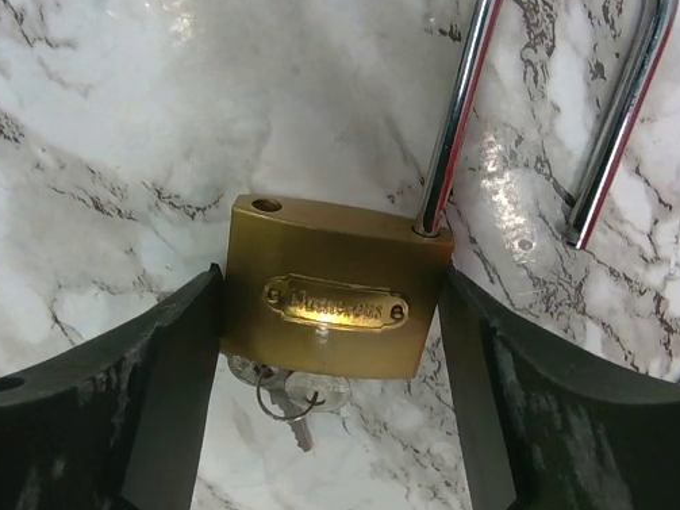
how far left or right do the fingers have to go to be in line with the padlock at (335, 284)
Tell me briefly. Maybe 0.2 cm to the right.
